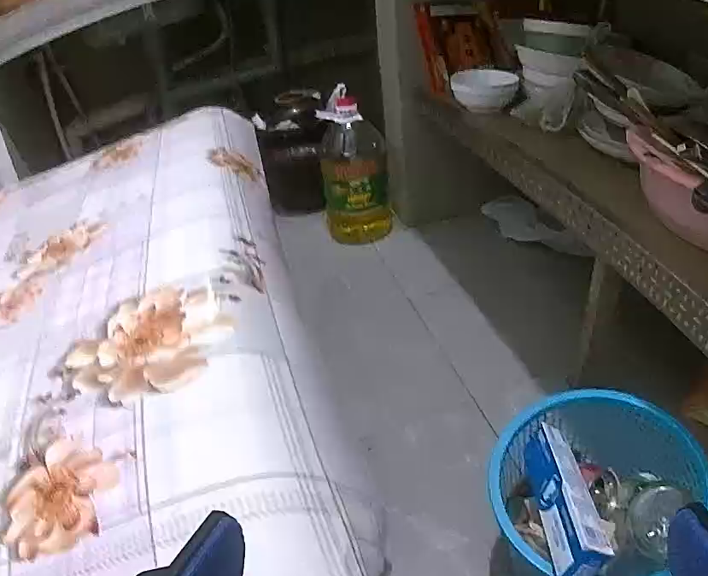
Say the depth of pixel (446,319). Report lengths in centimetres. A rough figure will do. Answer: 101 cm or so.
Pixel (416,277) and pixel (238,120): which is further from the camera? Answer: Probably pixel (416,277).
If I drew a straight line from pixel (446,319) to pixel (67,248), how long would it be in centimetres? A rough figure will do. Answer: approx 72 cm
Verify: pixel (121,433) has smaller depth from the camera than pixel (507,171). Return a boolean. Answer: True
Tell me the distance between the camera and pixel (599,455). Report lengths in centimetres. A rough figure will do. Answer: 58 cm or so.
